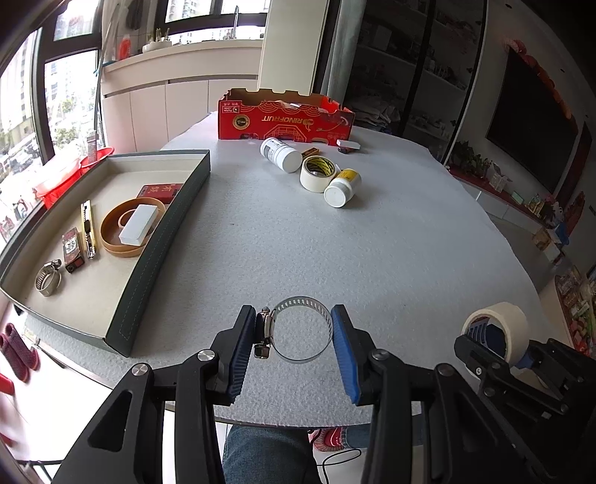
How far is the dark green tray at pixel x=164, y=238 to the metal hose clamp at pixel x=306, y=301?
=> 148 millimetres
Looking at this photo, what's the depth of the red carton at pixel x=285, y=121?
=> 419 millimetres
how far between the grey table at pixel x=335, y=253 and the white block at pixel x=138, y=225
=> 200 millimetres
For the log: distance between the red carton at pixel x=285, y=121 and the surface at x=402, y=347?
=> 448 millimetres
